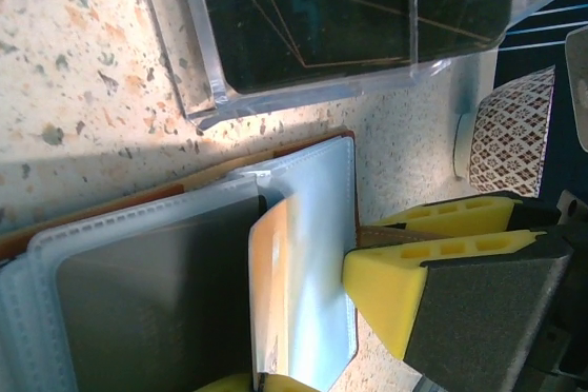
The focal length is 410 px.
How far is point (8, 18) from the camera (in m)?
0.061
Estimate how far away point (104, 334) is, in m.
0.073
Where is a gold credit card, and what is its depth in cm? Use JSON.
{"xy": [270, 286], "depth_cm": 10.2}
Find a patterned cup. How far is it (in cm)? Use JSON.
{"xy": [510, 128], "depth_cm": 29.7}
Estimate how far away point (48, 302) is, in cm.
6.4
